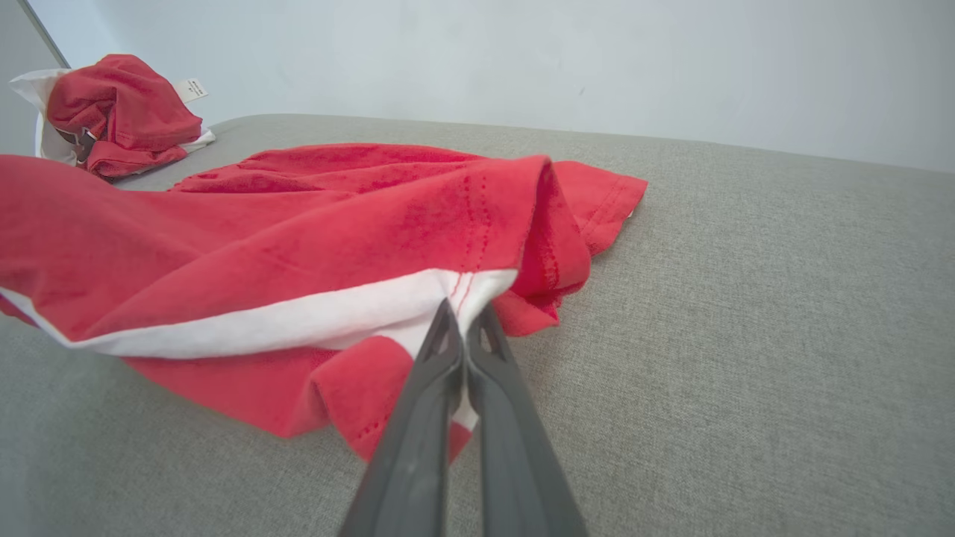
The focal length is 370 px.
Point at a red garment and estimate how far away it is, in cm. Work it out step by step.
Position in the image: (114, 99)
Edges: (89, 66), (154, 165)
Size in pixels = sqrt((154 - 89)**2 + (165 - 66)**2) = 118 px
Actual size ~ 11.4 cm
Depth = focal length * actual size / size in pixels = 370 * 11.4 / 118 = 35.7 cm
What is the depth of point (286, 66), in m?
0.686
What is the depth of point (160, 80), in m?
0.405
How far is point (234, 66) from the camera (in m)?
0.742
